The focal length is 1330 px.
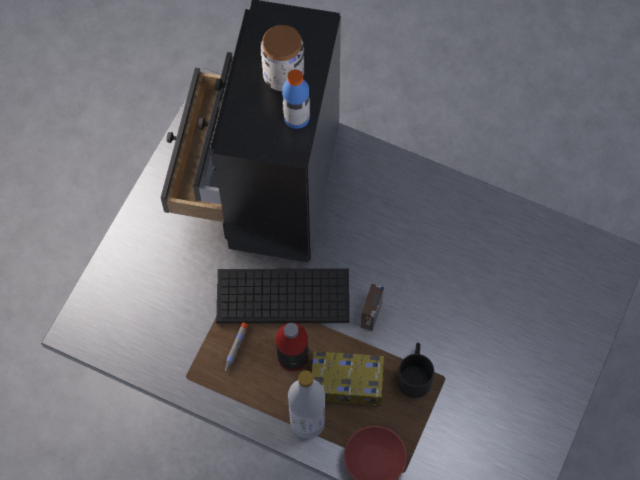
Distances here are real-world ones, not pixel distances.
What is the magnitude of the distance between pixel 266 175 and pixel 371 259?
0.467 m

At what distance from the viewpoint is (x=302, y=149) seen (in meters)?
2.672

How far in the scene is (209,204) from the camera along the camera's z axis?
3.023m

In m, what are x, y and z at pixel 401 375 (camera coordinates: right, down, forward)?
(0.181, 0.301, 2.957)

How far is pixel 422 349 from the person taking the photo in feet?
9.802

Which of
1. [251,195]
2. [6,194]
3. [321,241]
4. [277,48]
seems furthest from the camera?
[6,194]

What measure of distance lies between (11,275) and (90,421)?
0.507 m

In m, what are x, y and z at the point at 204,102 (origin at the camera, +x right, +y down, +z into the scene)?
(-0.272, -0.323, 3.134)

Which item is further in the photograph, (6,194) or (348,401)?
(6,194)

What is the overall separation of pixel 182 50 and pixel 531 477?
1914 millimetres

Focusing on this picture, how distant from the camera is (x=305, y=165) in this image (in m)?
2.656

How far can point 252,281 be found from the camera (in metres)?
3.039

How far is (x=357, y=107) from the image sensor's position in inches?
160.20

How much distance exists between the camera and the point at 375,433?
2885mm

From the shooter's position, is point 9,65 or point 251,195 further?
point 9,65

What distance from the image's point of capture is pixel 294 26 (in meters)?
2.793

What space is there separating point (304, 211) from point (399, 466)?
583 mm
